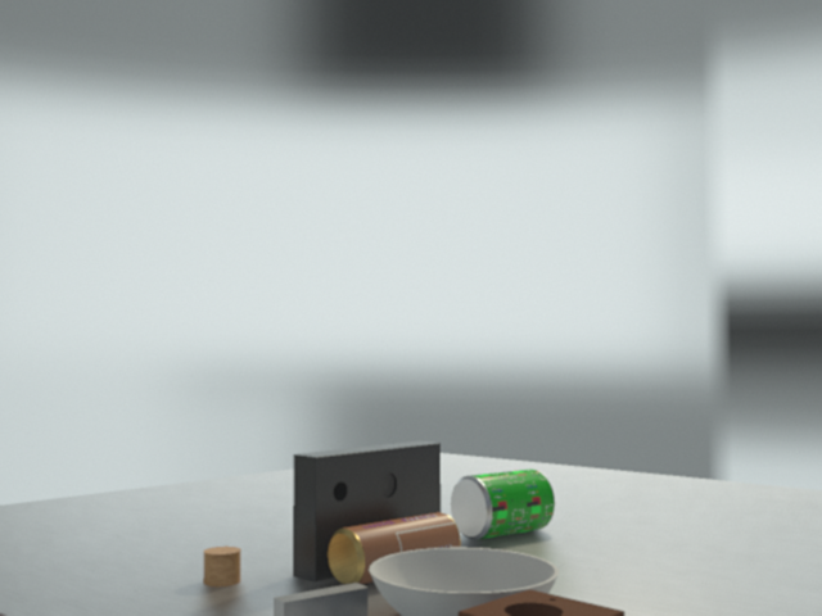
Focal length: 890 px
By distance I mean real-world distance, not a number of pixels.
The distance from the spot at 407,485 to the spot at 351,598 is 22.5 cm.
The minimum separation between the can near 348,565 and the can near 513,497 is 10.2 cm.
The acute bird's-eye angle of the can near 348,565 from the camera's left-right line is 42 deg.
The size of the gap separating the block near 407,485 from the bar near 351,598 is 10.4 cm.
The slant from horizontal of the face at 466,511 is 90 deg.
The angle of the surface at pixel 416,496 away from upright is 0 deg.
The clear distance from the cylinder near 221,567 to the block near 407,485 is 5.0 cm.
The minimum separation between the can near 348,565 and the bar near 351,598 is 5.9 cm.
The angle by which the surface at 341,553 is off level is 90 deg.
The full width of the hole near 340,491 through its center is 1.9 cm.
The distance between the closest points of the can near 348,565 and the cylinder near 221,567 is 8.4 cm.
